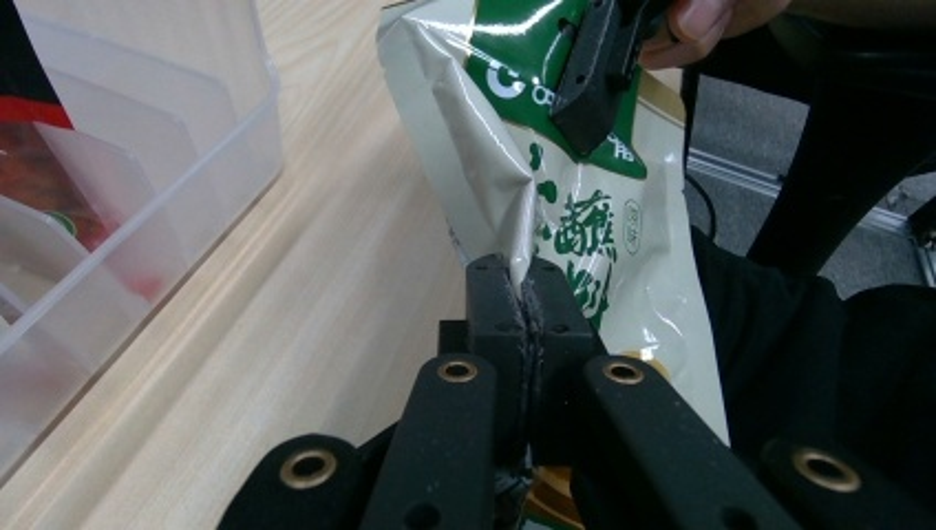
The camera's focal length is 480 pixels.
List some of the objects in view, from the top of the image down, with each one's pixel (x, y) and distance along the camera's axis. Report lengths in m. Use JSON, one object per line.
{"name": "black chair", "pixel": [870, 96], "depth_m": 0.279}
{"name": "clear plastic bin", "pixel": [171, 104], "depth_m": 0.204}

